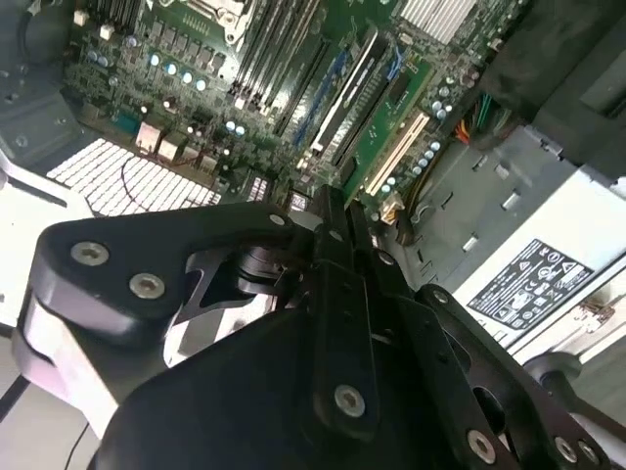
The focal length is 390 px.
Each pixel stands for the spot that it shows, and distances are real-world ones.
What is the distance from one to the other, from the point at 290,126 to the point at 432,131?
4.96 inches

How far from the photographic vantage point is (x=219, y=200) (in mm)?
344

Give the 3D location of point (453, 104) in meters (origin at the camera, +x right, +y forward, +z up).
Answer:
(0.121, 0.329, 0.109)

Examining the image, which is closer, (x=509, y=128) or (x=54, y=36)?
(x=509, y=128)

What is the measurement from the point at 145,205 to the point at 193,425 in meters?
0.258

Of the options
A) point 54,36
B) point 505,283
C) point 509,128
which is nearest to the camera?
point 505,283

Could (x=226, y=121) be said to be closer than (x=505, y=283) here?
No

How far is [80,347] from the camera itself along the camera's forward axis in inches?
2.62

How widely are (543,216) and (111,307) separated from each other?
0.232 m

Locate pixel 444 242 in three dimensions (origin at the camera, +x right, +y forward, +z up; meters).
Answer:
(0.101, 0.294, -0.008)

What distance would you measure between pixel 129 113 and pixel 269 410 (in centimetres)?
35.4

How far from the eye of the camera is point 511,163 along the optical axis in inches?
10.35

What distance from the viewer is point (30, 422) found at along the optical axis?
56.83 inches

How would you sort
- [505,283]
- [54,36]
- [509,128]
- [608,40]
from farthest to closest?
1. [54,36]
2. [509,128]
3. [505,283]
4. [608,40]

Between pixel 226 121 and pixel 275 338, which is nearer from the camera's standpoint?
pixel 275 338

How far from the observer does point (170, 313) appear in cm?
7.0

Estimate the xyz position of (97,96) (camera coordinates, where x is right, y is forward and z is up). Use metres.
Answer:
(-0.191, 0.342, 0.121)

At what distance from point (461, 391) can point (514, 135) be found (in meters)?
0.246

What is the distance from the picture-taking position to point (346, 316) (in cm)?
8.4

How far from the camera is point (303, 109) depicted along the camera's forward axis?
339mm

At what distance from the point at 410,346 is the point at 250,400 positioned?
3.9cm

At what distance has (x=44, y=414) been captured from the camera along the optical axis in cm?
146.0

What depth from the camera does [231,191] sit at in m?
0.360
